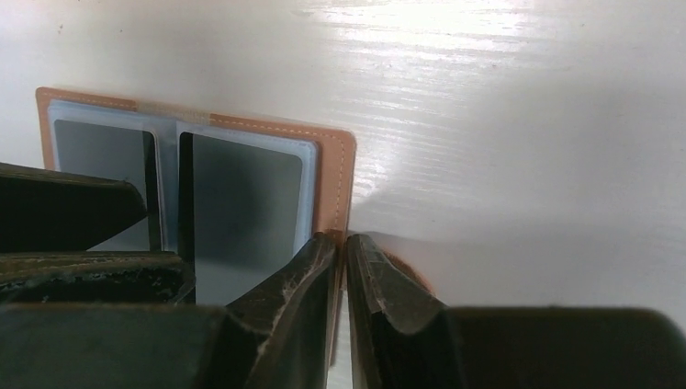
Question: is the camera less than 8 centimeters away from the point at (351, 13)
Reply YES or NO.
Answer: NO.

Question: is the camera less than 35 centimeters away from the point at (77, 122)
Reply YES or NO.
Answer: YES.

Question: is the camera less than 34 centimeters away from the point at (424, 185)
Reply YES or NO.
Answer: YES.

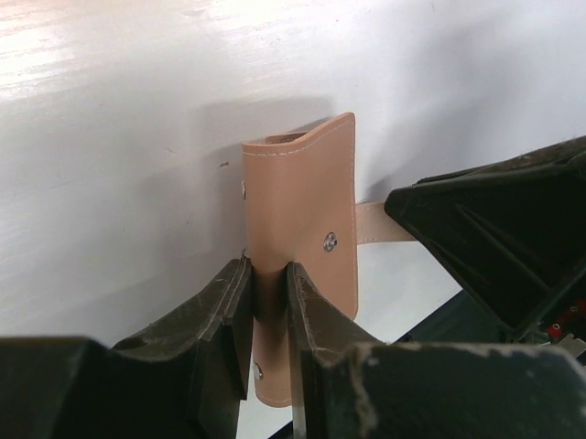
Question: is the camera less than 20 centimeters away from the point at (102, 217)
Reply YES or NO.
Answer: YES.

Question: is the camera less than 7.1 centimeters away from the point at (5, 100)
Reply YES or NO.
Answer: NO.

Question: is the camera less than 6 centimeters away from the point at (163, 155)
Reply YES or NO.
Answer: NO.

